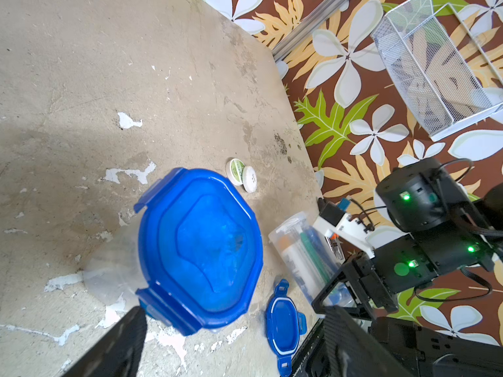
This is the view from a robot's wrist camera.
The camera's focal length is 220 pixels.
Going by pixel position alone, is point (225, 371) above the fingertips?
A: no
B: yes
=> A: no
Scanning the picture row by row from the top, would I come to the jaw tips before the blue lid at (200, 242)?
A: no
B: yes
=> A: no
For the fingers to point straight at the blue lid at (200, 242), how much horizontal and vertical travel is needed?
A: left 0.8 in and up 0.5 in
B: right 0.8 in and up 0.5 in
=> A: left 0.8 in and up 0.5 in
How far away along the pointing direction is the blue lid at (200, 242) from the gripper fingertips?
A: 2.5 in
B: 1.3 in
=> B: 1.3 in
